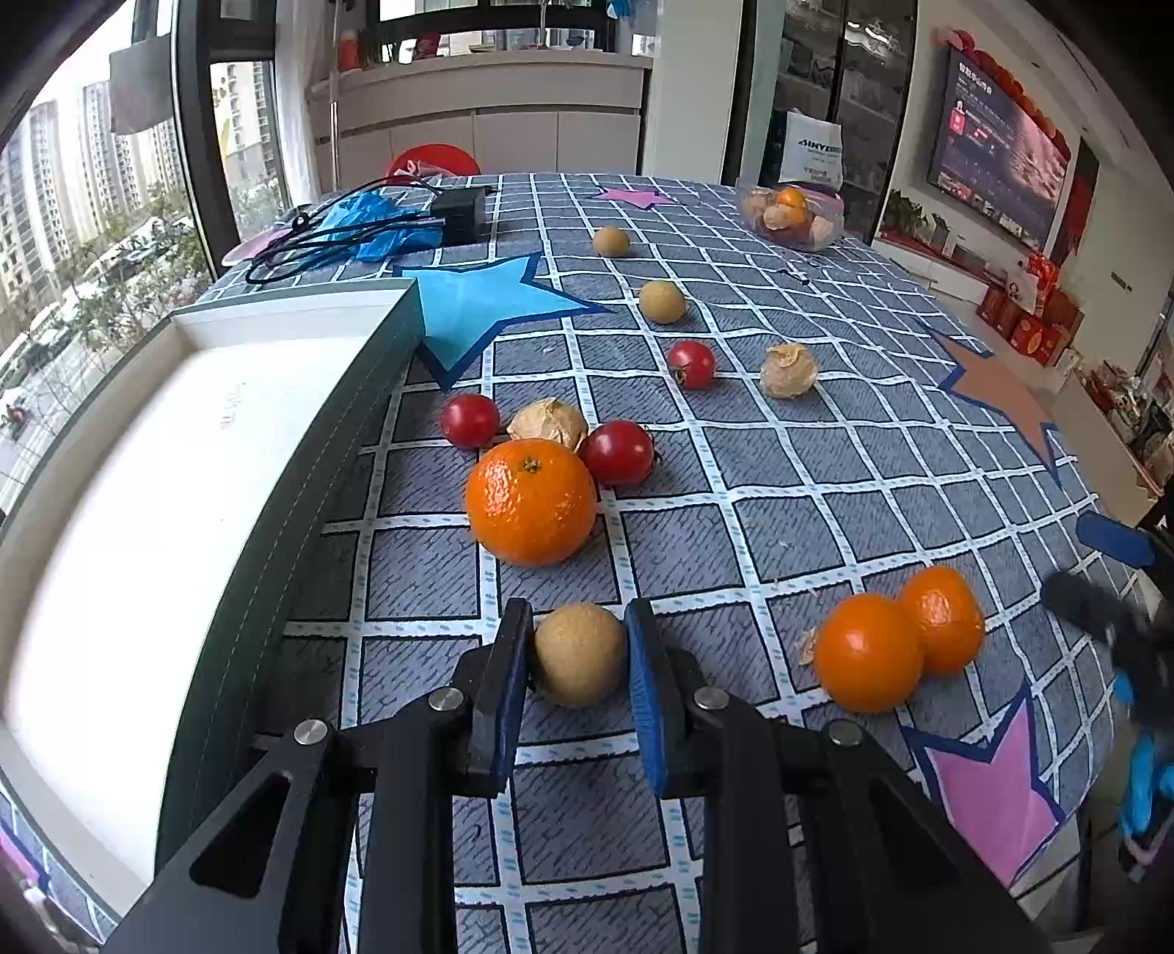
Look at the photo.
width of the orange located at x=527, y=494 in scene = 3.7 cm
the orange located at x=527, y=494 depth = 12.1 cm
